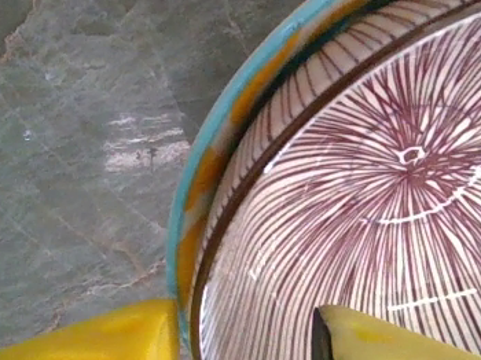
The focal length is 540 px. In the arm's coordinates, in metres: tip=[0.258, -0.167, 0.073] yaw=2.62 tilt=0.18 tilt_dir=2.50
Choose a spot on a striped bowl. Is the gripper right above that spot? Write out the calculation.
Striped bowl: pixel (451, 177)
Where the gripper would land: (227, 263)
Error right in the picture ~ 0.056 m
Error up in the picture ~ 0.005 m
Picture right, in the arm's axes = (cos(yaw), sin(yaw)) = (cos(2.62), sin(2.62)) = (-0.867, 0.498)
Picture up, in the arm's axes = (-sin(yaw), cos(yaw)) = (-0.498, -0.867)
Move = error right * picture right + error up * picture up = 0.056 * (-0.867, 0.498) + 0.005 * (-0.498, -0.867) = (-0.051, 0.024) m
Target = tip + move = (0.258, -0.167) + (-0.051, 0.024) = (0.207, -0.143) m
Distance to move = sqrt((-0.051)**2 + 0.024**2) = 0.056 m
Lined up (within 0.02 m)? 0.056 >= 0.02, so no
